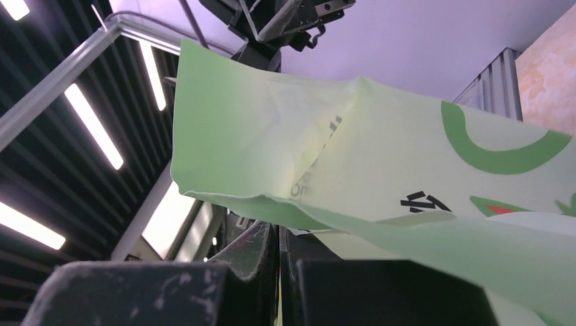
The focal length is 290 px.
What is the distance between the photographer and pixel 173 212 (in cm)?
352.5

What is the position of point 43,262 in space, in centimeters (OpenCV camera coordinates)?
(-217.2, 86.4, 257.0)

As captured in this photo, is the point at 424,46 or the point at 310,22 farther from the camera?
the point at 424,46

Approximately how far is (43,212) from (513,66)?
10.329ft

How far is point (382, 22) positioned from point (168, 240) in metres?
3.46

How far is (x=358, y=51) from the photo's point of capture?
680 mm

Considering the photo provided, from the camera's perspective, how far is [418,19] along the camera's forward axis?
1.905 ft

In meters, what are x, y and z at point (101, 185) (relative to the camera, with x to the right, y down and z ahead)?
(-1.856, 0.206, 2.894)

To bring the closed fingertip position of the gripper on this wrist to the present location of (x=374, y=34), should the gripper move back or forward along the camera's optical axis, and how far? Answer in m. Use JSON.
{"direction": "forward", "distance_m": 0.487}

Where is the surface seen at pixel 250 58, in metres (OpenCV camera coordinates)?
(-0.047, -0.132, 0.363)

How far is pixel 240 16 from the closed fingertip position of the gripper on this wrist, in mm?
282

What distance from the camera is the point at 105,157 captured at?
2817 mm

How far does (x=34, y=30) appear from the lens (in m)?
1.74

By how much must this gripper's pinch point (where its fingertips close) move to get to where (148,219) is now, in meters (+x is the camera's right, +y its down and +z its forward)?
(-1.642, 0.616, 3.291)

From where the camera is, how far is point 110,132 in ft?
8.95

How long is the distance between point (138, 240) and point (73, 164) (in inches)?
48.41

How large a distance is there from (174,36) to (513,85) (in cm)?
75.6

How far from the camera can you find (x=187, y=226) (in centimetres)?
349.7

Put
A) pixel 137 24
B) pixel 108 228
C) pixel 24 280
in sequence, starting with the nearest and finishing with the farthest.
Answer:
1. pixel 137 24
2. pixel 24 280
3. pixel 108 228

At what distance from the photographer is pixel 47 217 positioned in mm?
2474

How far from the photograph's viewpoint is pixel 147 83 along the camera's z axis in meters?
2.98

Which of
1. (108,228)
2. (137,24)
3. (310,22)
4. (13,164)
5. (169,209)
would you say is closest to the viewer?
(310,22)

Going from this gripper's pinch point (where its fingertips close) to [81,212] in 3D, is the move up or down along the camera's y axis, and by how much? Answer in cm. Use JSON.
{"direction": "down", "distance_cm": 43.2}

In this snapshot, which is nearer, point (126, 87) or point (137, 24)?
point (137, 24)

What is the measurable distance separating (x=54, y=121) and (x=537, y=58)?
9.160ft

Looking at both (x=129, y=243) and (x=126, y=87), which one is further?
(x=129, y=243)

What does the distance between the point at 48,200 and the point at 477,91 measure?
303.8 centimetres
